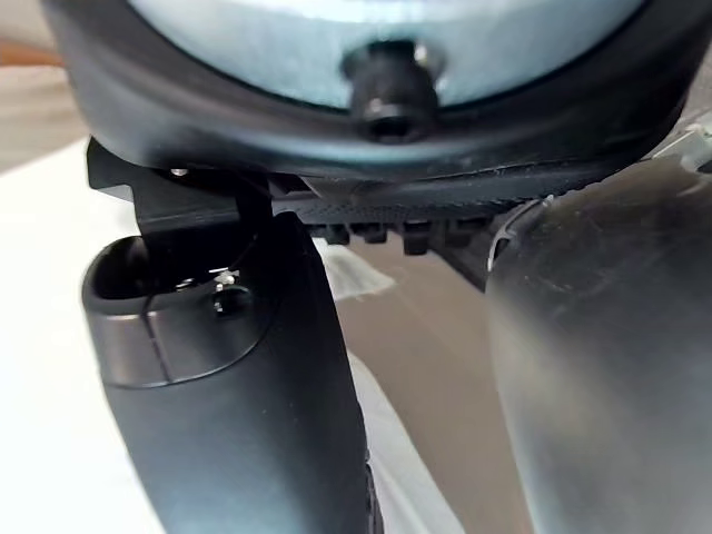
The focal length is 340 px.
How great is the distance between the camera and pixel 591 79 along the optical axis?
4.7 centimetres

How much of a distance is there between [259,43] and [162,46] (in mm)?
14

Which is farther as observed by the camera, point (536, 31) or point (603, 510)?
point (603, 510)

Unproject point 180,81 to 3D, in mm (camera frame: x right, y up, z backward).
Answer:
(-25, 26, -45)

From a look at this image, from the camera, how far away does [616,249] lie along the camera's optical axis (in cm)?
9.1

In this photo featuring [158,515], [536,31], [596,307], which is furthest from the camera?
[596,307]

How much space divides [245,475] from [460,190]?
6.7 centimetres

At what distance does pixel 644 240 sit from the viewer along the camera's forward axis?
8.7 centimetres

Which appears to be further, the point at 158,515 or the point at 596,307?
the point at 596,307

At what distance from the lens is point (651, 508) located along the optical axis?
0.275 ft

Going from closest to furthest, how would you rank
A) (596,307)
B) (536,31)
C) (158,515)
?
(536,31)
(158,515)
(596,307)

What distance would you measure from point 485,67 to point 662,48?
25 millimetres

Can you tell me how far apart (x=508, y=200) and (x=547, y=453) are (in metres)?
0.085

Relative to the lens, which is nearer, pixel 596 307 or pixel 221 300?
pixel 221 300

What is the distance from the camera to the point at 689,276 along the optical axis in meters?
0.080

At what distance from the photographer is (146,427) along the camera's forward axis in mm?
56

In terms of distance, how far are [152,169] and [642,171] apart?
0.130 meters

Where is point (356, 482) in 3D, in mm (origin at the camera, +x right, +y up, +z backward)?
(-1, -51, -81)

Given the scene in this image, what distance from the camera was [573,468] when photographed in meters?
0.100

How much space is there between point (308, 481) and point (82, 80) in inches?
3.10

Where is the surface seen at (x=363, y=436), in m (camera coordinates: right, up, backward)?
(0.000, -0.044, -0.090)

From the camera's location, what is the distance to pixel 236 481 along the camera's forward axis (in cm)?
6.1

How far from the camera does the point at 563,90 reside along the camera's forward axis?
48mm
